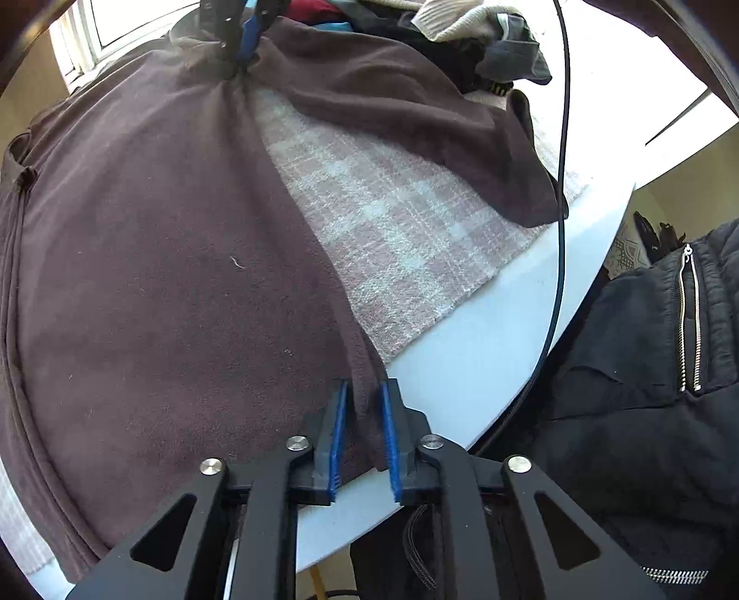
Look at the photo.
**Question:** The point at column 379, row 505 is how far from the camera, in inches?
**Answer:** 4.9in

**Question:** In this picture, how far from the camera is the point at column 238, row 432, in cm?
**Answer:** 11.2cm

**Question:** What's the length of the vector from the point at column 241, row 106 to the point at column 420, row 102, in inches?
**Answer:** 5.5in

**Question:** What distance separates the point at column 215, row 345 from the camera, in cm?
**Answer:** 12.3cm

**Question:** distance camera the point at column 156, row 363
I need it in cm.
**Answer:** 11.2cm

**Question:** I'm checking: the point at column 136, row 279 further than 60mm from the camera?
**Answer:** yep

